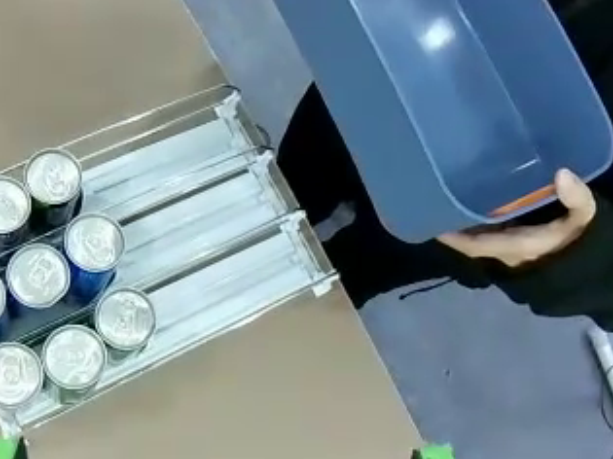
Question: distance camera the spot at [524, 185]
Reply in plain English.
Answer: The z-distance from the camera to the spot at [524, 185] is 55.4 centimetres.

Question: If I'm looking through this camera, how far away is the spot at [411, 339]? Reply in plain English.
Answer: The depth of the spot at [411, 339] is 182.1 centimetres.

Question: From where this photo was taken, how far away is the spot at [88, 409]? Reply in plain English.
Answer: The spot at [88, 409] appears at a camera distance of 64.3 centimetres.

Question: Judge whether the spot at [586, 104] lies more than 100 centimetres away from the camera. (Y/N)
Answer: N

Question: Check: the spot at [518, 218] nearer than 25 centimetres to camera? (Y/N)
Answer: N

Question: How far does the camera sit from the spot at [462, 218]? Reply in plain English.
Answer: The spot at [462, 218] is at a depth of 45.3 centimetres.

